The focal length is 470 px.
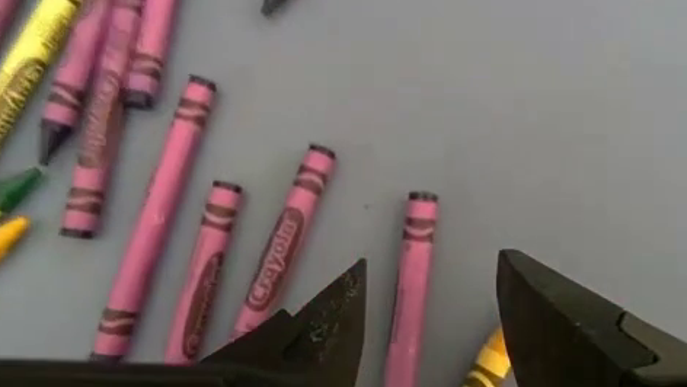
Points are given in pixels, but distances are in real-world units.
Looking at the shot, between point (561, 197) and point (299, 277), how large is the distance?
7.7cm

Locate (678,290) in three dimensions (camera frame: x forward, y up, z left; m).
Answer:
(0.124, -0.027, -0.094)

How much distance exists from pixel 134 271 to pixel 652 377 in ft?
0.393

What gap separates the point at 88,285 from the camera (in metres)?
0.136

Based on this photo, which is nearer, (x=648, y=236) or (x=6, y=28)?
(x=648, y=236)

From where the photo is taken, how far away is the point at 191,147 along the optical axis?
13.5 centimetres

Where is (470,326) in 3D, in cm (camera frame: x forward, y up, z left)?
(12.7, -3.6, -3.5)

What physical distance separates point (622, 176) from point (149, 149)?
137mm

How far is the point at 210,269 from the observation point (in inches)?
5.03

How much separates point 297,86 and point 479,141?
56 millimetres

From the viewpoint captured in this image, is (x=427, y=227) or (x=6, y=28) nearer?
(x=427, y=227)

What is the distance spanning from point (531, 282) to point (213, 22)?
11.8 cm

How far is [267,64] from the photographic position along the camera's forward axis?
14.2cm

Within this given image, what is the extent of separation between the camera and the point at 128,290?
0.423 feet

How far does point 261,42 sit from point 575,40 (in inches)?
3.73

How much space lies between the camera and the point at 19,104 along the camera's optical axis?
0.142 m

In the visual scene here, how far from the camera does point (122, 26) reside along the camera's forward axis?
14.0 centimetres

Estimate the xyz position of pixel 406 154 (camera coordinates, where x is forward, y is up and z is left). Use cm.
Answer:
(13.5, 1.1, -1.8)

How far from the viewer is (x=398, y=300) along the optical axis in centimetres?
12.4

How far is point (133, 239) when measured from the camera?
0.429ft
